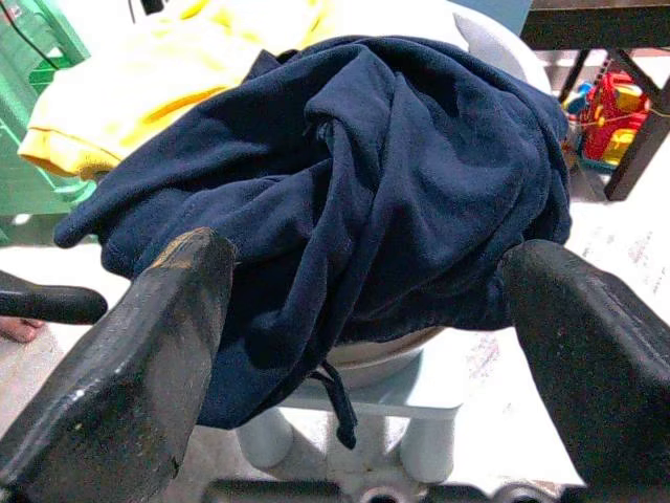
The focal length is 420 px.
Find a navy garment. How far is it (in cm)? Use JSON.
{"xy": [371, 173], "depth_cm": 18.0}
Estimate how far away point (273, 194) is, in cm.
17.8
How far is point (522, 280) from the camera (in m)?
0.09
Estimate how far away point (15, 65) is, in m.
0.77
